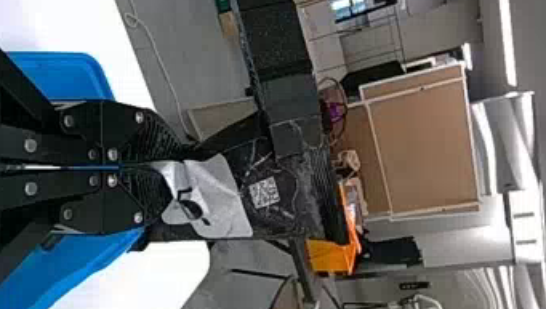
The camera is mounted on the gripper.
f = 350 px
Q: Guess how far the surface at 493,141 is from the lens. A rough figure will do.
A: 377 cm.
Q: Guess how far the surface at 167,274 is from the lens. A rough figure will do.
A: 60 cm.
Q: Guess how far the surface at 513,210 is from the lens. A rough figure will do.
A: 388 cm.
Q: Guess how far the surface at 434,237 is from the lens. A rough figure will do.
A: 456 cm.
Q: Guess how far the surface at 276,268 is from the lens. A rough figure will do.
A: 288 cm.
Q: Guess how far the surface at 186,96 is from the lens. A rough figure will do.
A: 228 cm.
